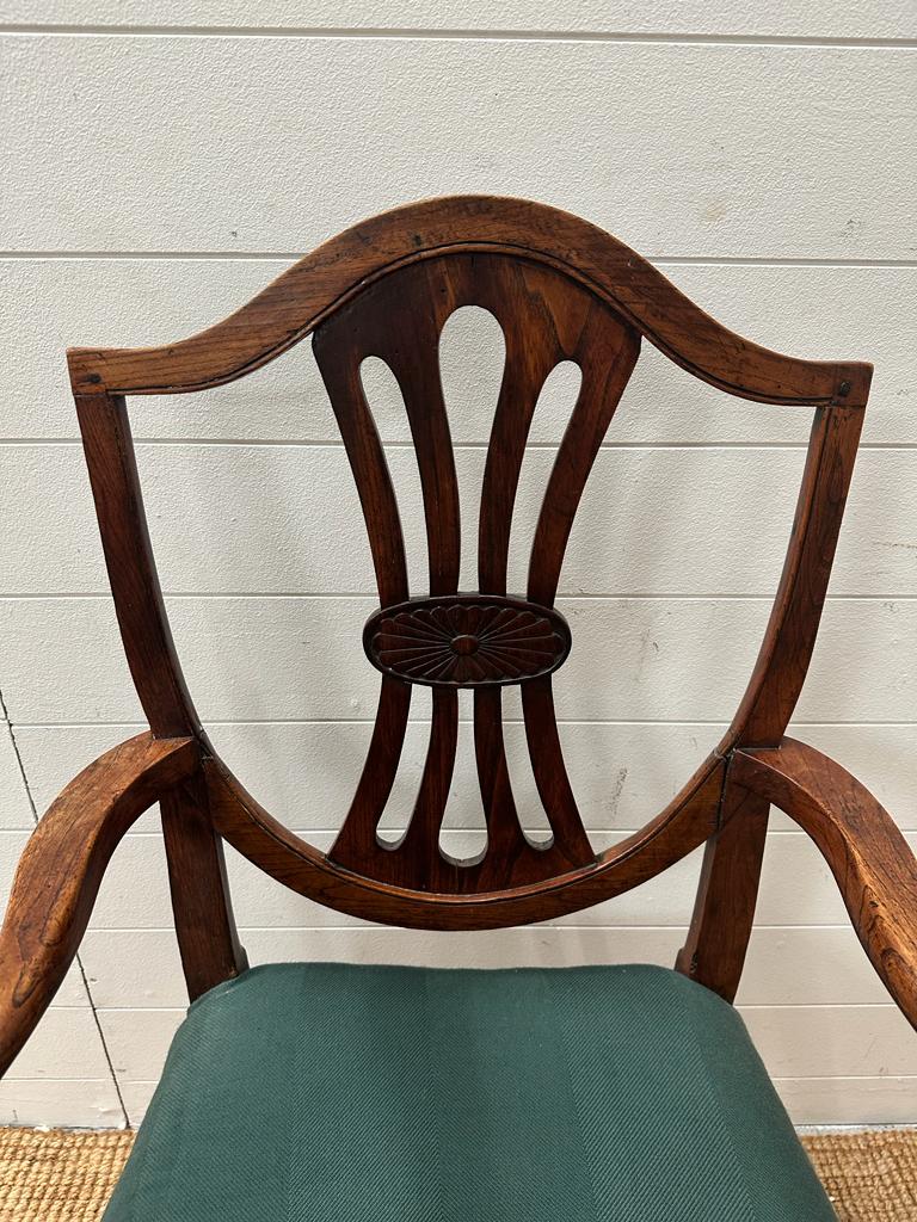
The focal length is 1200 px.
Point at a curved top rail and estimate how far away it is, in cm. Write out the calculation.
Pixel: (441, 239)
Edge pixels: (73, 349), (868, 366)
Size in pixels = sqrt((868 - 73)^2 + (366 - 349)^2) = 795 px
Real size ≈ 49.9 cm
Depth = focal length * real size / size in pixels = 1200 * 49.9 / 795 = 75.3 cm
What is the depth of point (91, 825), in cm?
76.4
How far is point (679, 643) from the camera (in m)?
1.03
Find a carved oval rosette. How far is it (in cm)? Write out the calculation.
Pixel: (466, 641)
Edge pixels: (363, 641), (568, 641)
Size in pixels = 568 - 363 = 205 px
Real size ≈ 14.3 cm
Depth = focal length * real size / size in pixels = 1200 * 14.3 / 205 = 83.7 cm
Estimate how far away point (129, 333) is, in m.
0.90
